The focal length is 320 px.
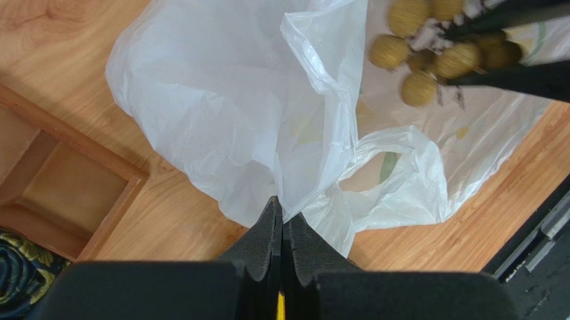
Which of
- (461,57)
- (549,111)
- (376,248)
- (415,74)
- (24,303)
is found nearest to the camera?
(461,57)

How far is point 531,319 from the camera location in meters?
0.430

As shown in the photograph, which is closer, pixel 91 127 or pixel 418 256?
pixel 91 127

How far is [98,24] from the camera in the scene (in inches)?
12.15

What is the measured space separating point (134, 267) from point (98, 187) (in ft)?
1.069

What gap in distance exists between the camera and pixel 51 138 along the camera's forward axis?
0.931 ft

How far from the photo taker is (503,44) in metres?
0.193

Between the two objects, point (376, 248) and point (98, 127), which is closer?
point (98, 127)

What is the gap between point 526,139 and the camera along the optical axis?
0.424 meters

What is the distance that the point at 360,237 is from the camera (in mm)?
376

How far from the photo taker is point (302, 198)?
0.119 meters

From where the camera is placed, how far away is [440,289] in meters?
0.031

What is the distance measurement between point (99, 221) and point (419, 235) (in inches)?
14.43

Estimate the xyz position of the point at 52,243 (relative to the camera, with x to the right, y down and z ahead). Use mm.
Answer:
(-203, 72, 270)

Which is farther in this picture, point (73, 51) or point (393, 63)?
point (73, 51)

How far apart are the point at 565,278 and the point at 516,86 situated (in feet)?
1.430

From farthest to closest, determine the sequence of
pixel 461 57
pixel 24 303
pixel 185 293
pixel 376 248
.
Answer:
pixel 376 248 → pixel 24 303 → pixel 461 57 → pixel 185 293

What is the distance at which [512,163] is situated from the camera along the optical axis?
0.421 m

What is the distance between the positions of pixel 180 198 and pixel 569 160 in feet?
1.724

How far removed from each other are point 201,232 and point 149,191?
69 millimetres

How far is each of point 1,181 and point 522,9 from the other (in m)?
0.381

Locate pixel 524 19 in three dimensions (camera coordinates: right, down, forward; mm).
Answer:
(129, -75, 169)

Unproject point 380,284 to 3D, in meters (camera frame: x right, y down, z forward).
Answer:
(0.010, 0.013, 0.032)
